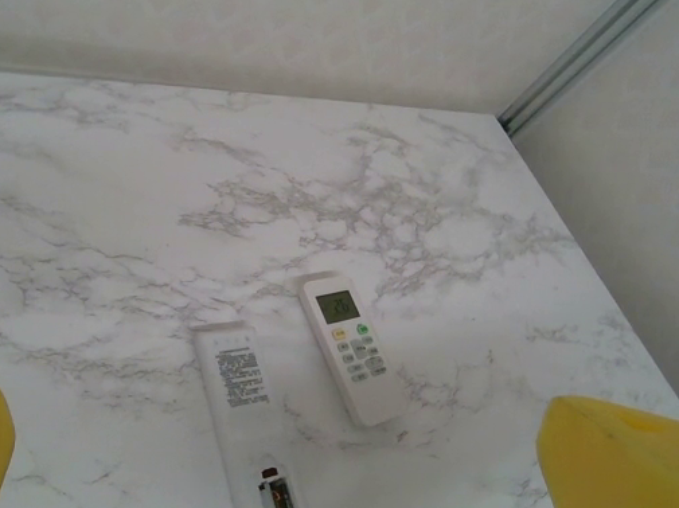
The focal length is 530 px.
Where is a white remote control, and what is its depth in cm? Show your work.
Location: (367, 379)
Endpoints: (320, 274), (385, 420)
Apparent span = √((385 − 320)² + (420 − 274)²) = 160 px
Real span ≈ 13.4 cm
Distance = focal length × real span ÷ apparent span = 530 × 13.4 ÷ 160 = 44.4 cm
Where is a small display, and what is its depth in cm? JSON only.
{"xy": [336, 305], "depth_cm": 46.1}
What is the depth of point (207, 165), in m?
0.507
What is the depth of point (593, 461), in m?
0.080
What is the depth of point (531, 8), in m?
0.643
